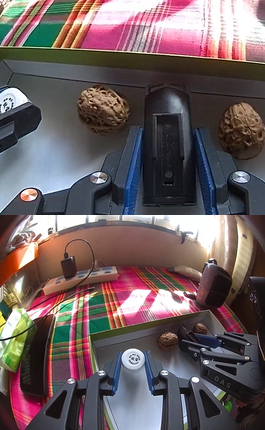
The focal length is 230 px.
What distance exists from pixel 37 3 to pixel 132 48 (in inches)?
5.82

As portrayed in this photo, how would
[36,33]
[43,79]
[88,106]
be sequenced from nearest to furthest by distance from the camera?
[88,106]
[43,79]
[36,33]

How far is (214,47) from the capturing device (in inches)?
6.18

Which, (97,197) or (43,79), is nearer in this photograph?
(97,197)

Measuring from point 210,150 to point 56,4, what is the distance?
0.700 feet

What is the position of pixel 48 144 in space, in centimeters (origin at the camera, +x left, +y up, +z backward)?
(5.7, -2.6, -14.9)

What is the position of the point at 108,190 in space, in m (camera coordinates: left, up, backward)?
(0.009, -0.031, -0.082)

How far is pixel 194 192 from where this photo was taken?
0.10 metres

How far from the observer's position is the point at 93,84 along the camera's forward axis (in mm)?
161

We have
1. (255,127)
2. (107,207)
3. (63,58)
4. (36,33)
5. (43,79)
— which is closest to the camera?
(107,207)

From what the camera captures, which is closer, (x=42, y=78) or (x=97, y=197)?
(x=97, y=197)

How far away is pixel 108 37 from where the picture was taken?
182 millimetres

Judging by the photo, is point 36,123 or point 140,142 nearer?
point 140,142

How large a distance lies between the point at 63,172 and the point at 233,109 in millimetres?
106

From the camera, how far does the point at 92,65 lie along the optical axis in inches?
5.66

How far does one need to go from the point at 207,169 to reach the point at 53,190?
9.7 centimetres

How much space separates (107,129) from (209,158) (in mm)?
59

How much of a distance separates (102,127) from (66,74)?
59 millimetres

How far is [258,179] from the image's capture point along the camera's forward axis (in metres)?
0.07

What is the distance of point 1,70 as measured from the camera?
173mm

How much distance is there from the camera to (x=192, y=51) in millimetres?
159

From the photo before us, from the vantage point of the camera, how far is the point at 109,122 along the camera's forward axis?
12.3 centimetres

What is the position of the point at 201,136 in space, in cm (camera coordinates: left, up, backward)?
(-3.2, -1.4, -10.6)
